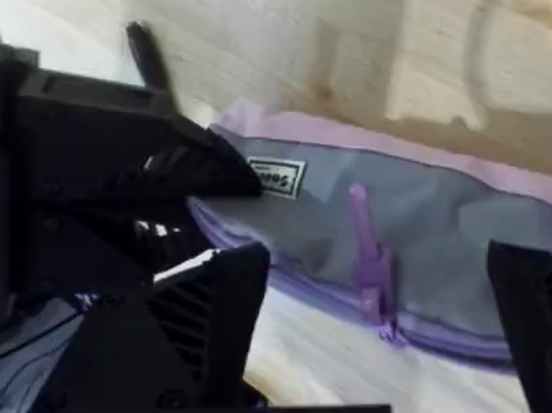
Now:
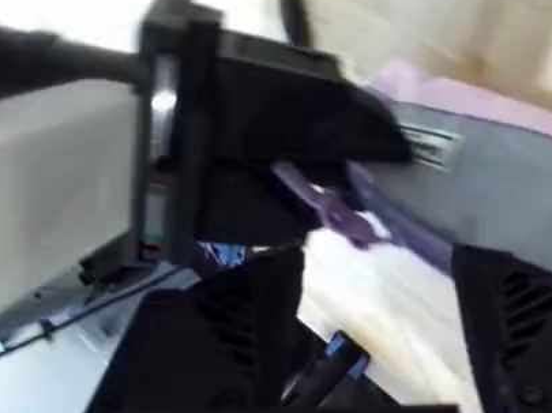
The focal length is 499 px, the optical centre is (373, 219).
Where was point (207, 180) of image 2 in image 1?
[16, 227]
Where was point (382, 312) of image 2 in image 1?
[274, 351]
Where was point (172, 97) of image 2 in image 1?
out of view
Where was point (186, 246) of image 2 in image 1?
out of view
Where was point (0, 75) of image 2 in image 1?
out of view
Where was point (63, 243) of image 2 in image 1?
out of view
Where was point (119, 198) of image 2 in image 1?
out of view
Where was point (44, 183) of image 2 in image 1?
out of view
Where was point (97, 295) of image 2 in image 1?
out of view
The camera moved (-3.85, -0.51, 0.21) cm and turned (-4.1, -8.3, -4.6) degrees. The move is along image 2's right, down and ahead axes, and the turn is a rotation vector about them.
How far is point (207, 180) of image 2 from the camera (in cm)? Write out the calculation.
Same point in image 1: (16, 227)
Lens distortion: small
Without the rotation = (16, 227) rotated by (4.1, 8.3, 4.6) degrees = (117, 168)
Shift in x = 117 - 207 = -90 px
Pixels from centre = 117 - 373 = -256 px
Depth = (focal length * move right - pixels from centre * move ahead) / shift = (499 * (-3.85) - (-256) * 0.21) / (-90) = (-1921.15 - (-53.76)) / (-90) = -1867.39 / (-90) = 20.7 cm
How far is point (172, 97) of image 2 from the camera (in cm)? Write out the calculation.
Same point in image 1: out of view, so can't triangulate
Depth by eye: about 17.6 cm
